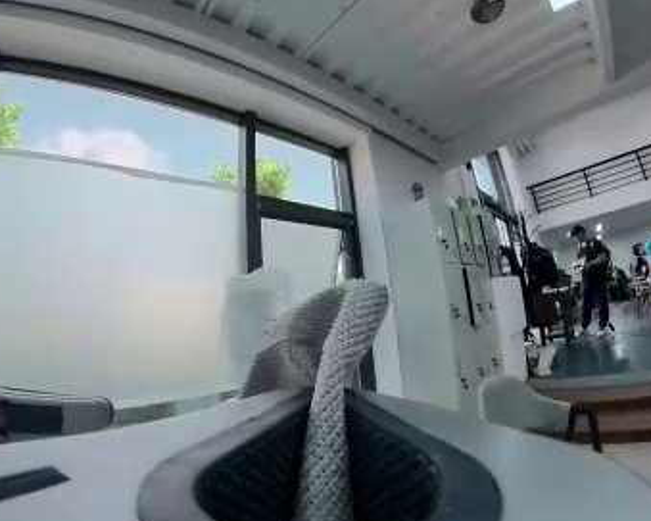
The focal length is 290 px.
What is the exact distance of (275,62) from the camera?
162.5 cm

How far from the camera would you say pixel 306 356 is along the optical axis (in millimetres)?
117

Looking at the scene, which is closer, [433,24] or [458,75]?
[433,24]

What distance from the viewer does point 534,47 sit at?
1.60 metres

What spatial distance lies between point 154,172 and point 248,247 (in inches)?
27.51

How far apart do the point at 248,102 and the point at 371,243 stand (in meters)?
1.34

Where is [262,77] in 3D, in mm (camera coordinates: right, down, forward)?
(-414, -1178, 1666)

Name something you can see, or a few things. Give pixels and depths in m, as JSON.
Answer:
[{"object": "cloth", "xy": [335, 329], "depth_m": 0.107}]

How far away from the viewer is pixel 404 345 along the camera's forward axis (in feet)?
6.24

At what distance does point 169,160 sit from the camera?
5.048 feet

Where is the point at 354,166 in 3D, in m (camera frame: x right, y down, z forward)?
(0.242, -0.795, 2.371)

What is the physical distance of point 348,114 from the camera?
2.16 metres

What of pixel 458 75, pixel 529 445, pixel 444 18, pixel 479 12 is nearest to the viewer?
pixel 529 445

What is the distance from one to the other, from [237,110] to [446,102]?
182.0cm

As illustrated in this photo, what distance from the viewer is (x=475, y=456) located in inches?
2.40

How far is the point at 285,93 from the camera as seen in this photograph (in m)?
1.77

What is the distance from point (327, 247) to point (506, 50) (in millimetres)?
2069

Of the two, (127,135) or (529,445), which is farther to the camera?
(127,135)
